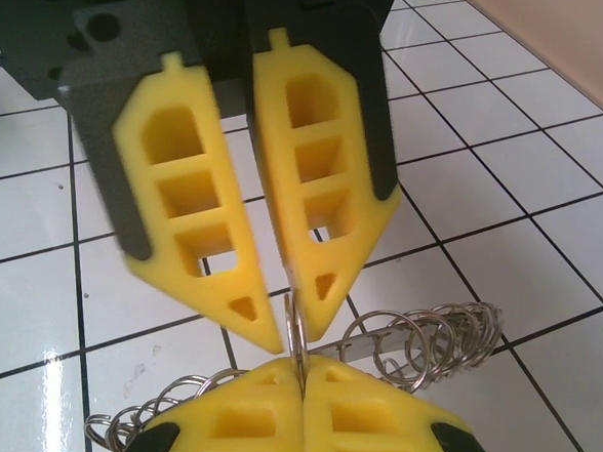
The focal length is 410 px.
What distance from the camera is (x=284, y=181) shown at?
84mm

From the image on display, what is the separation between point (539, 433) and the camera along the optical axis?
27.1cm

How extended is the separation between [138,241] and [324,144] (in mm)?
43

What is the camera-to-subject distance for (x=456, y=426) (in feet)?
0.201

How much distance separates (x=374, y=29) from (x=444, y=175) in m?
0.353

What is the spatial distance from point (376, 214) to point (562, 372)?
293 mm

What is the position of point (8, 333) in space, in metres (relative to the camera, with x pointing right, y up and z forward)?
(-0.215, -0.079, 0.290)

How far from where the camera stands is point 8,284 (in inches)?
12.34

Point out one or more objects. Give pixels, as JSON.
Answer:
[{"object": "flat grey keyring band", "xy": [398, 335]}]

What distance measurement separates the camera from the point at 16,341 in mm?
287

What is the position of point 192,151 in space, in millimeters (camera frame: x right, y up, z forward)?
(-25, 17, 94)

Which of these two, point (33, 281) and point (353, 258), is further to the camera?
point (33, 281)

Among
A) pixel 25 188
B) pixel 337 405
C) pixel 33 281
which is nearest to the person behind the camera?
pixel 337 405

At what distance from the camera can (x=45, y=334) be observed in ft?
0.955

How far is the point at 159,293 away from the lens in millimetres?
316

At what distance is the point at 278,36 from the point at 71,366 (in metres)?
0.287

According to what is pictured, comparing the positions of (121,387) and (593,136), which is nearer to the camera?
(121,387)

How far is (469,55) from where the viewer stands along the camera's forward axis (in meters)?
0.554
